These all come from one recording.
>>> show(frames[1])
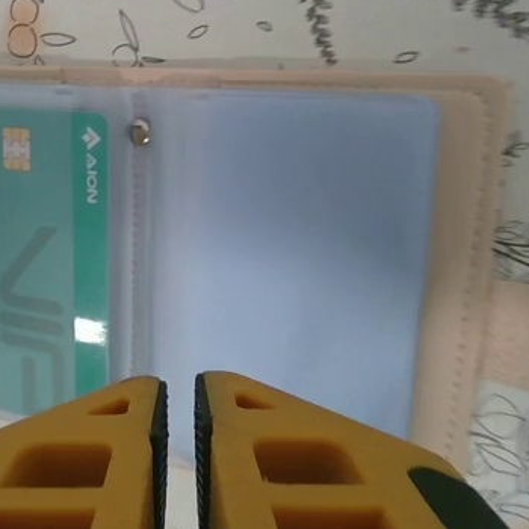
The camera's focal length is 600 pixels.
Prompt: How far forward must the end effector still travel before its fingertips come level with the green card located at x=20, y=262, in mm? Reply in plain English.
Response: 75 mm in the pointing direction.

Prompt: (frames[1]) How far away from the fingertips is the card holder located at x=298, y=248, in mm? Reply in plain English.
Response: Approximately 56 mm.

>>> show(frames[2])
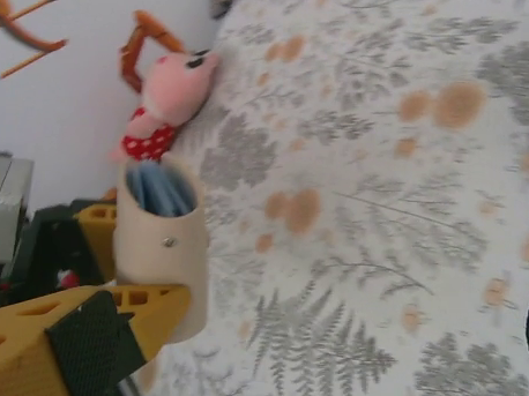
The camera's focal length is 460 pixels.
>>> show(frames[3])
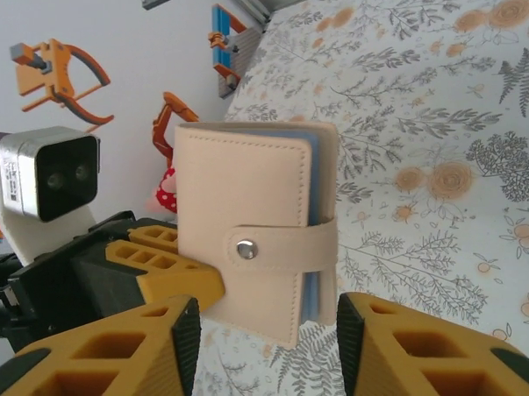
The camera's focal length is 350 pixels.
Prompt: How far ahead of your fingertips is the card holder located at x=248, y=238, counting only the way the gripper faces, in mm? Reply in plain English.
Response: The card holder located at x=248, y=238 is 60 mm ahead.

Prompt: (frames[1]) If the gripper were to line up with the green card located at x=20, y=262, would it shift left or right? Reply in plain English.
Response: Left, judging by the image.

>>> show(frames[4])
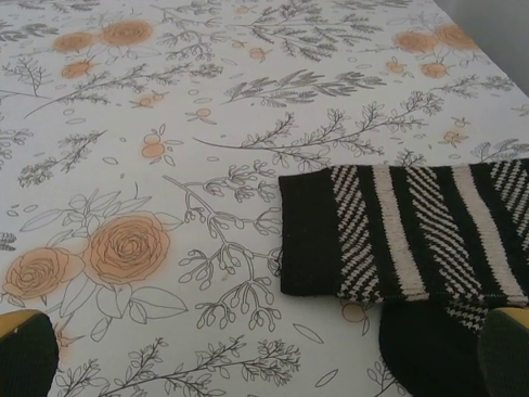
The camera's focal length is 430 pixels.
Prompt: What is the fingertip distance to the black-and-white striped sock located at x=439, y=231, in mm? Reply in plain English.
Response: The fingertips are 133 mm from the black-and-white striped sock located at x=439, y=231.

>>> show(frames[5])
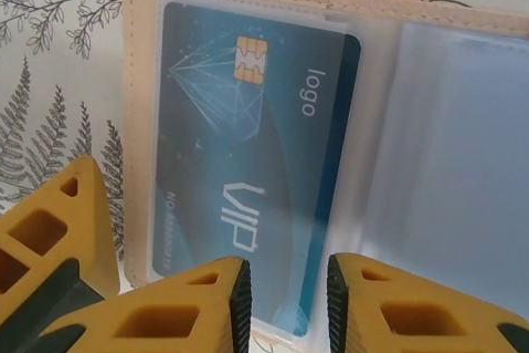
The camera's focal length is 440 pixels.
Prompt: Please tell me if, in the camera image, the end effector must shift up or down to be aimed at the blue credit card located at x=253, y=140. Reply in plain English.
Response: Camera frame says up.

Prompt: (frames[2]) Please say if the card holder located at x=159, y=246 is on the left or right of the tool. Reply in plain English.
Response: Going by the photo, left.

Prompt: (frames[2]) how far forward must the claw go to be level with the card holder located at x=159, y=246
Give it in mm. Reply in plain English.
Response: 127 mm from the fingertips.

